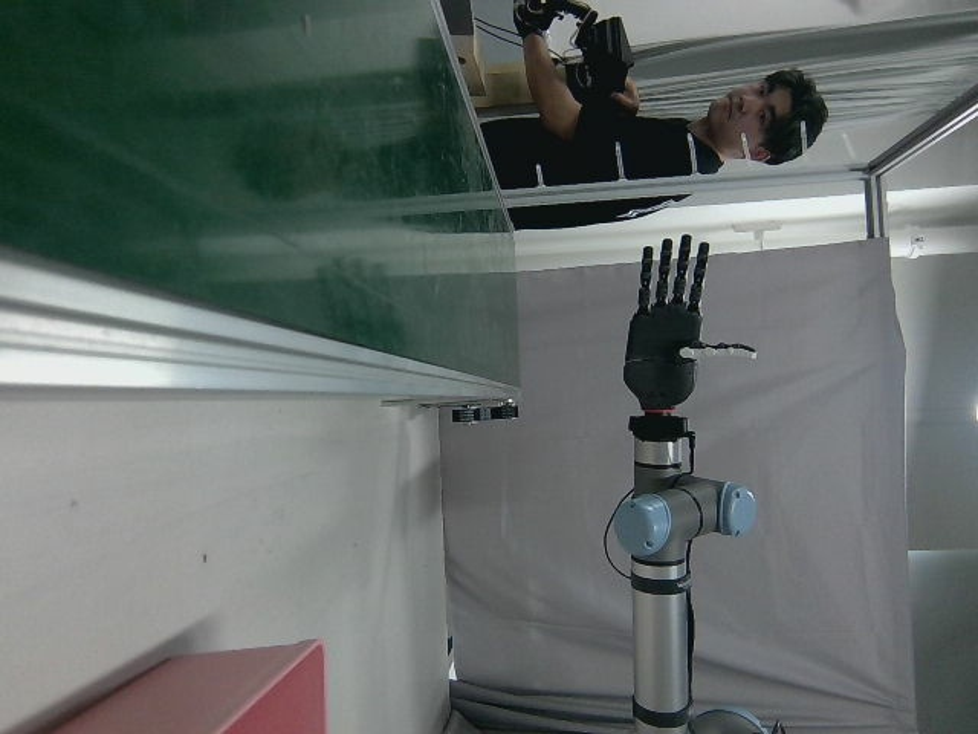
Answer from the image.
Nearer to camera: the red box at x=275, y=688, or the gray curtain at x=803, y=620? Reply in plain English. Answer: Of the red box at x=275, y=688 and the gray curtain at x=803, y=620, the camera is closer to the red box.
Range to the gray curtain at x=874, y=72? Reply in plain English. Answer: The distance between the lens and the gray curtain at x=874, y=72 is 2.357 m.
